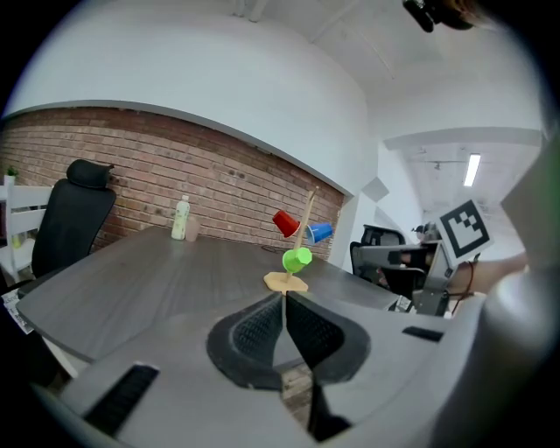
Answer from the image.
Relative to the camera, the spot at (371, 221) sits at a depth of 136.8cm.
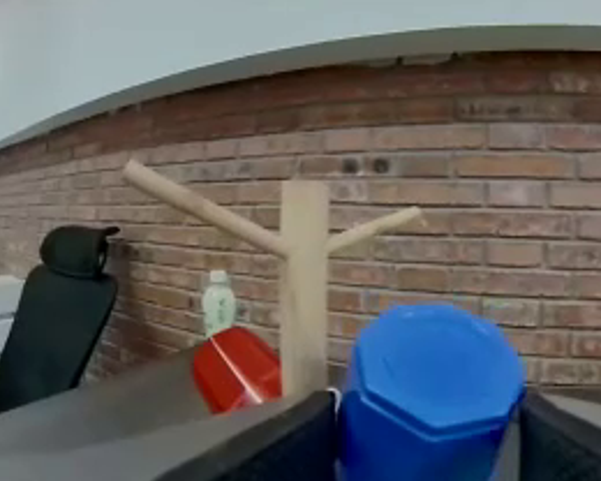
Relative to the camera, the spot at (553, 72) sits at a depth of 51.6cm.
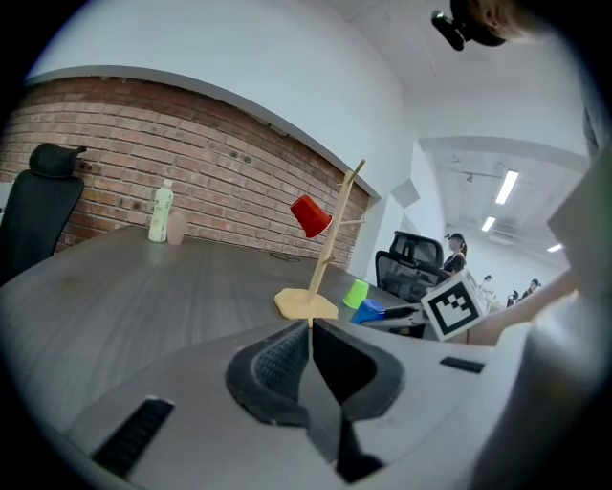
Relative to the camera, the spot at (237, 164) sits at a depth of 63.1cm.
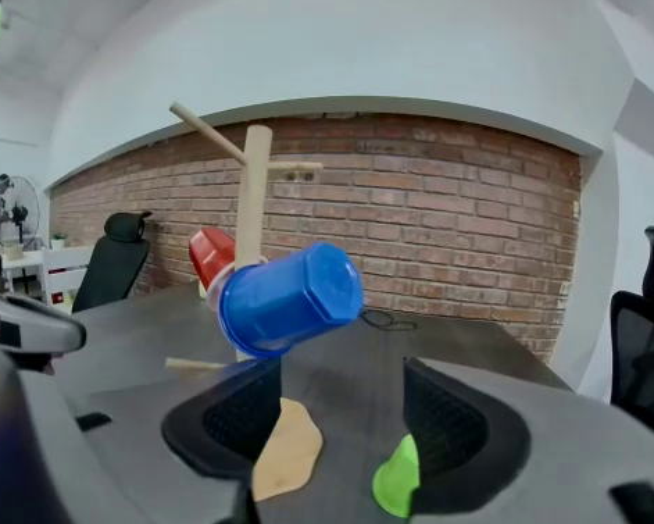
Relative to the camera, the spot at (363, 117) sits at a depth of 64.6cm.
